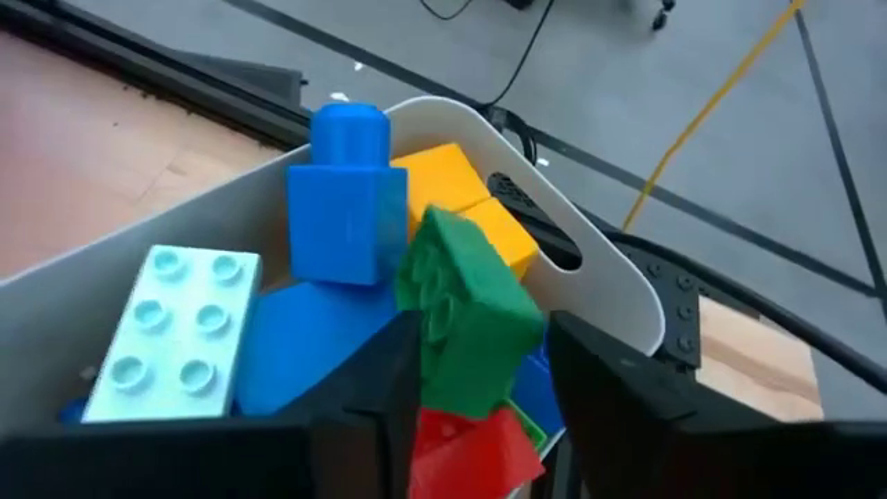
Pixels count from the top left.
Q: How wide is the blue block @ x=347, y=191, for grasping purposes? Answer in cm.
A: 3.9 cm
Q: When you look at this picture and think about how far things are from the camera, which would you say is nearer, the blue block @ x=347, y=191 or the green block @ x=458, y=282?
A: the green block
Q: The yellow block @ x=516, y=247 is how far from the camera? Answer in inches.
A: 7.2 in
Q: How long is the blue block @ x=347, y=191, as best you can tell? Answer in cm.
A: 5.9 cm
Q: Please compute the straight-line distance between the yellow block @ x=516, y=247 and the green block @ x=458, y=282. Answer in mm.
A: 80 mm
